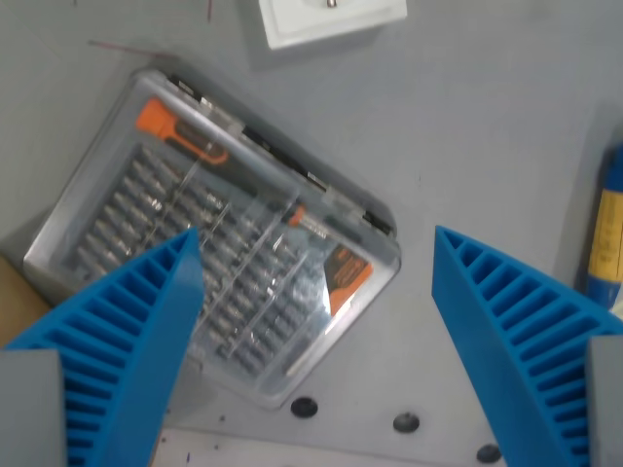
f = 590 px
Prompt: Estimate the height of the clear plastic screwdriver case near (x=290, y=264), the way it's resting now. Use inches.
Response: 1.0

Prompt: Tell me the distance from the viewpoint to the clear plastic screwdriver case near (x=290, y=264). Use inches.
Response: 12.9

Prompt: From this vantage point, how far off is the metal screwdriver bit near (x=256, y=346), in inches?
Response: 13.7

